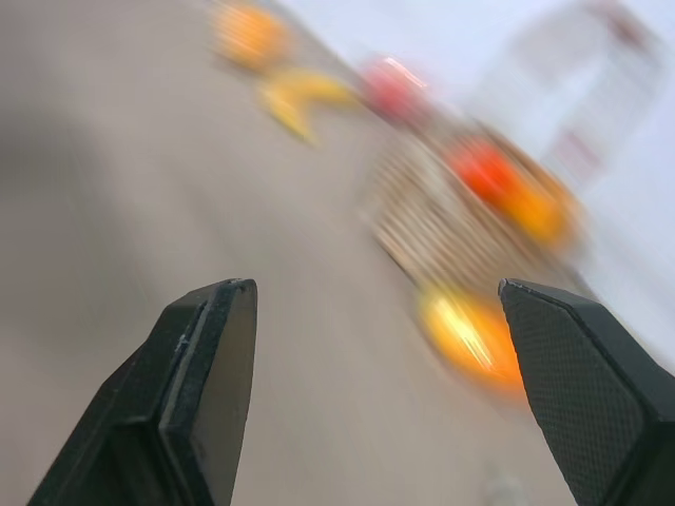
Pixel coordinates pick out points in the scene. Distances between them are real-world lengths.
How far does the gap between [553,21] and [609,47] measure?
0.235 ft

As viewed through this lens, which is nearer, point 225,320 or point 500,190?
point 225,320

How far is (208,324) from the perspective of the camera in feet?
0.23

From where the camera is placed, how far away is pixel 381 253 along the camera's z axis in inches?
15.38

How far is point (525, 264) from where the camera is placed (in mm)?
346

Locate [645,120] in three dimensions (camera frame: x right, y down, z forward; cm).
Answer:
(33.2, -14.4, 44.0)

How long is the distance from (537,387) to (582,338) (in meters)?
0.02

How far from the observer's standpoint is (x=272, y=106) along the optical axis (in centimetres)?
48.0

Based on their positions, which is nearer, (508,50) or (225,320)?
(225,320)

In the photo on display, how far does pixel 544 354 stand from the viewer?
8.4cm

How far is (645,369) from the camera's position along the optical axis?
0.205ft

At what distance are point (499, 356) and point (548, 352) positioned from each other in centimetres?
23.0

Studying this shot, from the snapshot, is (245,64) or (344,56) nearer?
(245,64)

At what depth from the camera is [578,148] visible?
0.49m

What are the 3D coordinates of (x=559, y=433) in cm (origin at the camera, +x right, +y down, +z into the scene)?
(4.2, 3.5, 7.8)

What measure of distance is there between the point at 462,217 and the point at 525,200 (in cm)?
7.3

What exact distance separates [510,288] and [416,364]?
0.22m

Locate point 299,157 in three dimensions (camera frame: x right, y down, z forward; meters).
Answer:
(-0.044, -0.104, 0.444)

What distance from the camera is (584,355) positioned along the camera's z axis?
7.0cm

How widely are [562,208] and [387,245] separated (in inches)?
6.05

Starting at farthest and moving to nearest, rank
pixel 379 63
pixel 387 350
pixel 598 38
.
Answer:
pixel 379 63 > pixel 598 38 > pixel 387 350

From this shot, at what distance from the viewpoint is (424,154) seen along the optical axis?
13.26 inches

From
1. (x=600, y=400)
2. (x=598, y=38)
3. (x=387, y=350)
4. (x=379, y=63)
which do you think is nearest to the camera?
(x=600, y=400)
